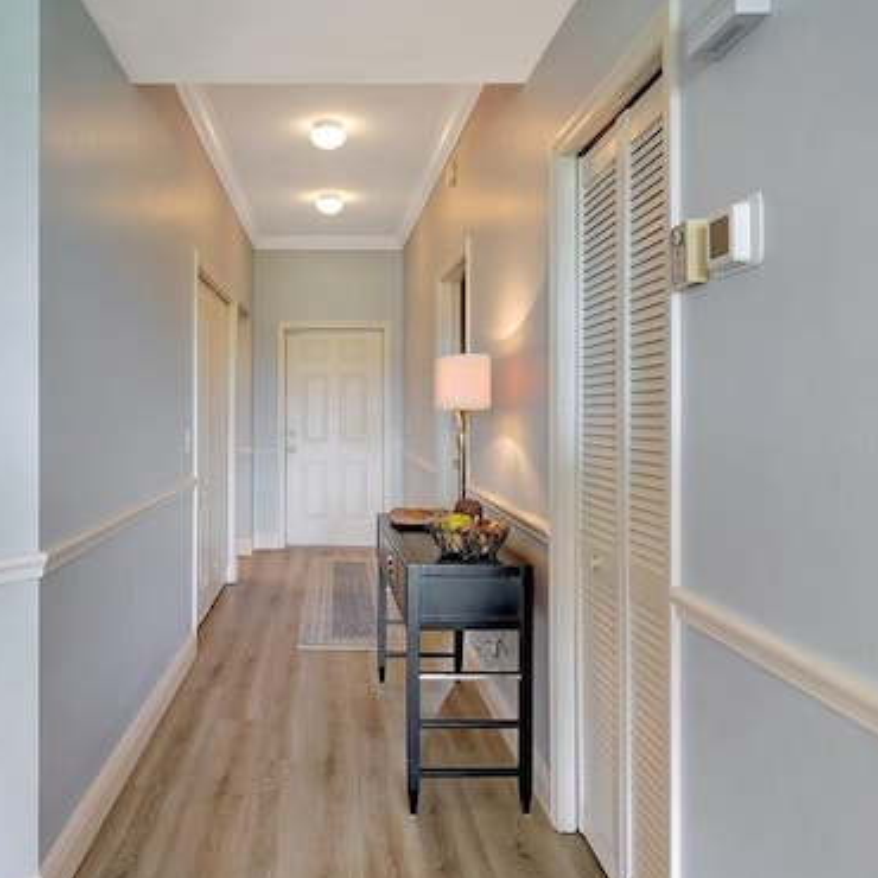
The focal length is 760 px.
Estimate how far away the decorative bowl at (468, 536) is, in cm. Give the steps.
Opposite edges: (429, 530), (506, 542)
Real size ≈ 24.9 cm
Size in the image = √((506 − 429)² + (542 − 530)²) = 78 px
Depth = focal length × real size ÷ size in the image = 760 × 24.9 ÷ 78 = 242.6 cm
